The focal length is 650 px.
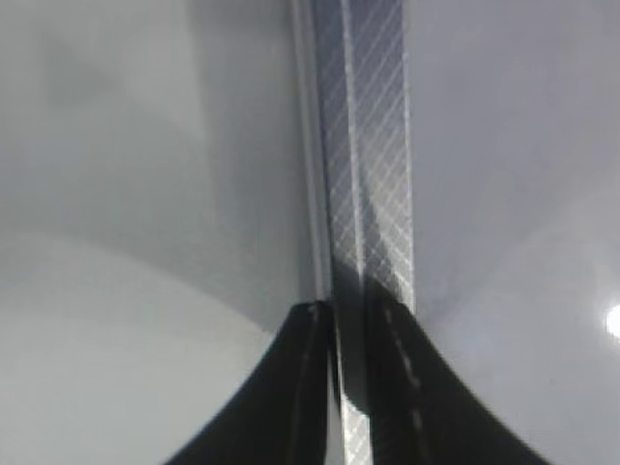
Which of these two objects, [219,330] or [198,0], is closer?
[198,0]

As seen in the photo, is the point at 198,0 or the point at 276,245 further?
the point at 276,245

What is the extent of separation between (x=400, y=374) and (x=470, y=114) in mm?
58

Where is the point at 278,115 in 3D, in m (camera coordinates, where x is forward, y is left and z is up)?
(0.122, 0.006, 0.022)

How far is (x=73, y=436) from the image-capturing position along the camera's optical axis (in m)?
0.135

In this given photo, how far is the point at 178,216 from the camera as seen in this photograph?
12.4 cm

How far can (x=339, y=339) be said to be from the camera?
12.7cm

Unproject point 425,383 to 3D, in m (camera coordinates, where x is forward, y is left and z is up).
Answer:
(0.089, -0.016, -0.020)

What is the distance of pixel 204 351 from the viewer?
13.6cm

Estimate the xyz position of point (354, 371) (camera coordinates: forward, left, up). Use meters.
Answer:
(0.131, -0.009, -0.027)

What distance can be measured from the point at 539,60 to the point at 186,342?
9.0 cm

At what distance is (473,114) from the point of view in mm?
126

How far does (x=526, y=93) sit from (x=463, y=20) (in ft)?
0.069

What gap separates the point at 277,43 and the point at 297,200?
0.101ft

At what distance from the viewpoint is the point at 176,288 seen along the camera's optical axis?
12.9cm

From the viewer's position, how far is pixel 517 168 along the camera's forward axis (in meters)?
0.133

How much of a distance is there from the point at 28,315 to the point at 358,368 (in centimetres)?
6.3

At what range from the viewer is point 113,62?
11.1 cm

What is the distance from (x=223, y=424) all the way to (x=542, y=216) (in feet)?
0.287

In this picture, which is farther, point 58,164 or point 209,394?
point 209,394

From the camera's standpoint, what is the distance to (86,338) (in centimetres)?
12.8
